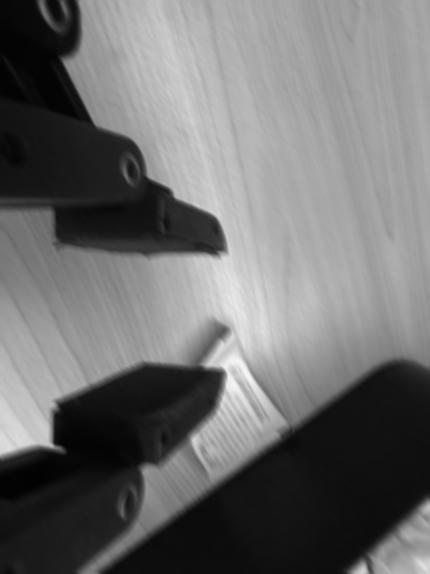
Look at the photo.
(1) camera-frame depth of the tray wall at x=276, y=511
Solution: It's 6.3 in away.
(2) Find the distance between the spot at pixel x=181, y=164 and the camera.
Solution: Close to 5.6 in.
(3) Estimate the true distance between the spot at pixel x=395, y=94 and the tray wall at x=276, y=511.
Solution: About 7.5 in apart.
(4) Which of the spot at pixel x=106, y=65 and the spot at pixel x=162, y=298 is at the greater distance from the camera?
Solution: I think the spot at pixel x=162, y=298.
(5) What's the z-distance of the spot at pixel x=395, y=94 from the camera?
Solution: Maybe 6.9 in.
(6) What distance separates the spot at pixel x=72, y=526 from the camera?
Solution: Estimated at 2.3 in.
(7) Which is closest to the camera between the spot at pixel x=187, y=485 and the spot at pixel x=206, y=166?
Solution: The spot at pixel x=206, y=166.
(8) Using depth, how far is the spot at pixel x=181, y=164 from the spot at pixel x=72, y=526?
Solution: The distance is about 4.7 in.
